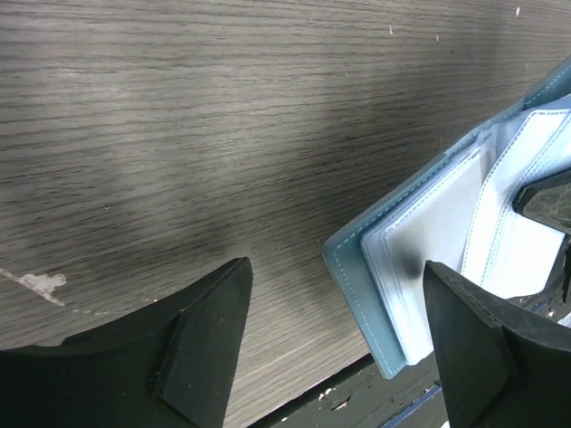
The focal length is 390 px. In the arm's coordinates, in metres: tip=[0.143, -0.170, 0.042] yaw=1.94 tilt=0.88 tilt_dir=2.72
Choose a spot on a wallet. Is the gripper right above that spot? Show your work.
Wallet: pixel (459, 166)
Going straight down, the gripper lands at: (334, 266)
Error right in the image: about 0.038 m
Error up in the image: about 0.037 m
Image right, in the arm's axes = (cos(yaw), sin(yaw)) = (cos(1.94), sin(1.94)) = (-0.361, 0.933)
Image up, in the arm's axes = (-sin(yaw), cos(yaw)) = (-0.933, -0.361)
Move = error right * image right + error up * image up = 0.038 * (-0.361, 0.933) + 0.037 * (-0.933, -0.361) = (-0.048, 0.022) m
Target = tip + move = (0.143, -0.170) + (-0.048, 0.022) = (0.095, -0.148) m
Distance to move = sqrt((-0.048)^2 + 0.022^2) = 0.053 m
Lined up (within 0.02 m)? 0.053 >= 0.02, so no
